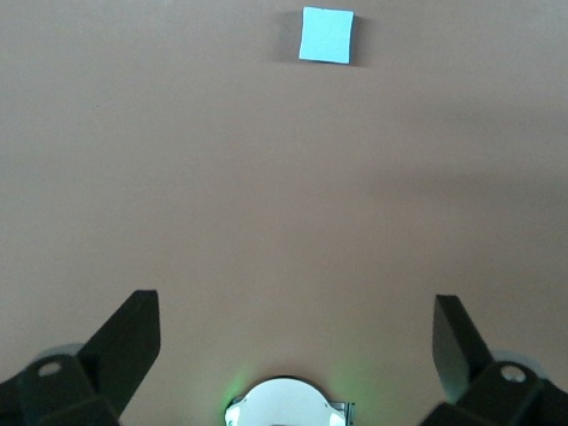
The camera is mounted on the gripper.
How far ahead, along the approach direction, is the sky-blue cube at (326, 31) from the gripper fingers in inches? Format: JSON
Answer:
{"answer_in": 15.9}
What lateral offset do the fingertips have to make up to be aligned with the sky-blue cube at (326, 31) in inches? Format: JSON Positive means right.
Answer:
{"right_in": 0.4}
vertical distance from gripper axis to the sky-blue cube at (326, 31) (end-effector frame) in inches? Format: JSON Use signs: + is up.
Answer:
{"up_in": 6.3}
